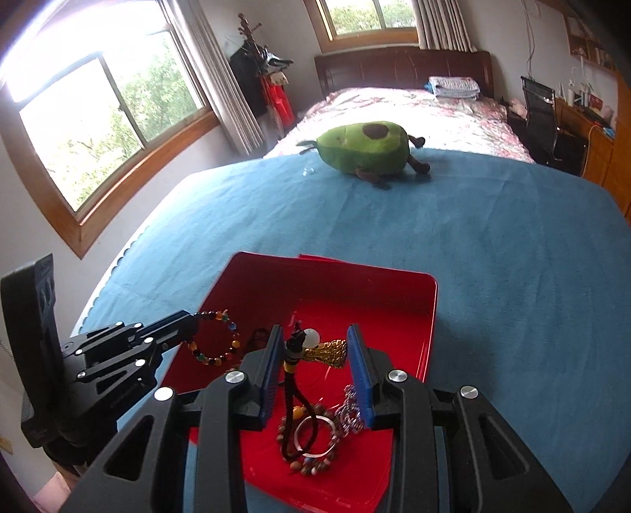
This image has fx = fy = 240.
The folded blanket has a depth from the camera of 51.2 inches.
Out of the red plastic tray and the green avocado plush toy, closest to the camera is the red plastic tray.
